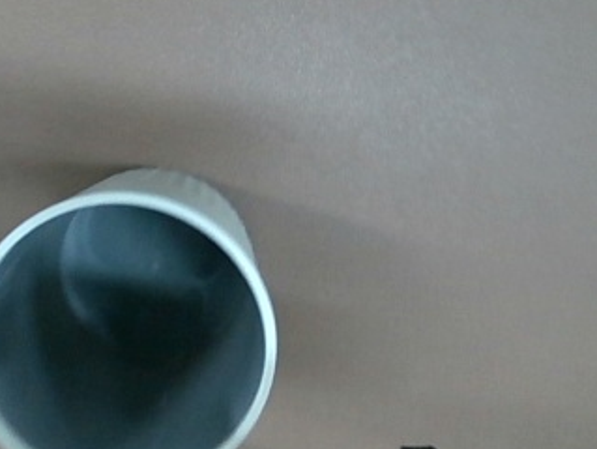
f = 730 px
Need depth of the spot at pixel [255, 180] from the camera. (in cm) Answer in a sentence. The z-distance from the camera to the spot at pixel [255, 180] is 27.6 cm.
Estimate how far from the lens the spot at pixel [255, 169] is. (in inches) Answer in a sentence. From the viewpoint of this photo, the spot at pixel [255, 169] is 10.9 in away.
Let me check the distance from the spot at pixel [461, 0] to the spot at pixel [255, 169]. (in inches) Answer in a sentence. The actual distance between the spot at pixel [461, 0] and the spot at pixel [255, 169] is close to 3.9 in.
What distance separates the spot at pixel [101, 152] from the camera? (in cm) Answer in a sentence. Seen from the camera, the spot at pixel [101, 152] lies at a depth of 27.0 cm.
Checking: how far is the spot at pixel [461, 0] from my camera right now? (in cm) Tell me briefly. The depth of the spot at pixel [461, 0] is 27.0 cm.
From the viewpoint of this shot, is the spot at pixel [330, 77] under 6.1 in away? Nope
